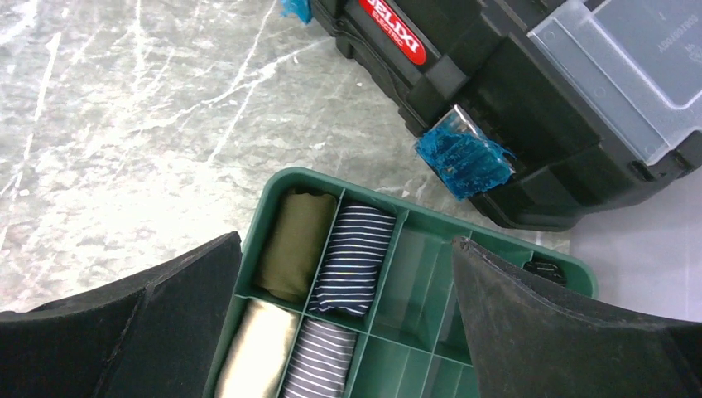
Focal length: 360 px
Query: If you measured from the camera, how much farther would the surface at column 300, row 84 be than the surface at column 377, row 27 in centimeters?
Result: Around 12.0 centimetres.
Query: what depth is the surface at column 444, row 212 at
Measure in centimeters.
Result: Around 39.9 centimetres.
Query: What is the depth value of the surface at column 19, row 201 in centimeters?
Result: Around 36.6 centimetres.
